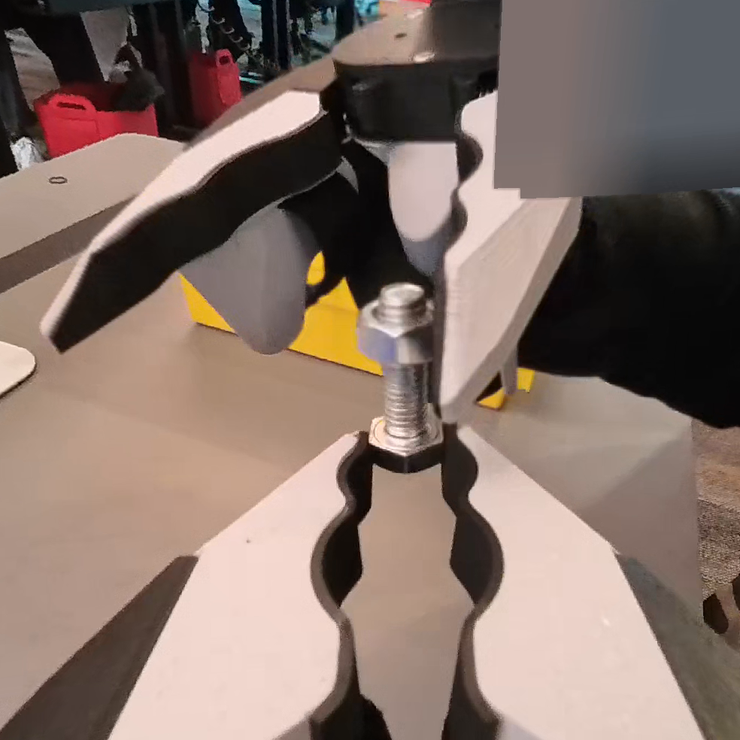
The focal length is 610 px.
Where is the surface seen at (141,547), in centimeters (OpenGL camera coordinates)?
(-12.6, -10.1, -33.0)

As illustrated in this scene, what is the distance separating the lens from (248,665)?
0.233 ft

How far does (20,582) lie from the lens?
1.008 ft

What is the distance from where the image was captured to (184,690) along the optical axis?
68mm

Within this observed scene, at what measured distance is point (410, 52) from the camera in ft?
0.620

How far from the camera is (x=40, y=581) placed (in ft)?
1.011

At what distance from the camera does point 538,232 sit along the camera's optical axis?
122 mm

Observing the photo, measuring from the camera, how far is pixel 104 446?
398mm

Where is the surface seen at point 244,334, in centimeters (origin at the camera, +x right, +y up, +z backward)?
(-3.8, 0.8, -19.6)

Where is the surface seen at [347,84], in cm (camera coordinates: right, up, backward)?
(-0.5, 7.8, -19.7)

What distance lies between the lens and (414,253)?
0.673ft

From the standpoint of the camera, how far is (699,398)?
0.287 metres
